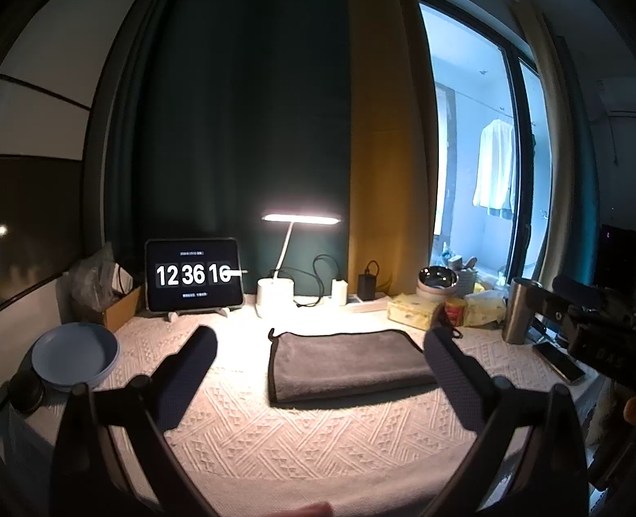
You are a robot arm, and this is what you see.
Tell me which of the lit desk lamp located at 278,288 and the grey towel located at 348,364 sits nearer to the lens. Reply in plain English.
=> In the depth comparison of the lit desk lamp located at 278,288 and the grey towel located at 348,364, the closer one is the grey towel.
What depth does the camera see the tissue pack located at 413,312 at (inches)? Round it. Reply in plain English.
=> In this image, the depth of the tissue pack located at 413,312 is roughly 22 in.
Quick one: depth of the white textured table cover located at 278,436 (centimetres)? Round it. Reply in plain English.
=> In this image, the depth of the white textured table cover located at 278,436 is roughly 25 cm.
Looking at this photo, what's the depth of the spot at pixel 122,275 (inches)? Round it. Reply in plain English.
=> The depth of the spot at pixel 122,275 is 16 in.
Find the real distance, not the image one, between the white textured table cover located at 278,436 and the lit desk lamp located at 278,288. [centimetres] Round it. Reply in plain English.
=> Measured in 3D, the distance from the white textured table cover located at 278,436 to the lit desk lamp located at 278,288 is 39 cm.
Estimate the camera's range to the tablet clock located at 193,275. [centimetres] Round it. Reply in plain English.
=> Seen from the camera, the tablet clock located at 193,275 lies at a depth of 56 cm.
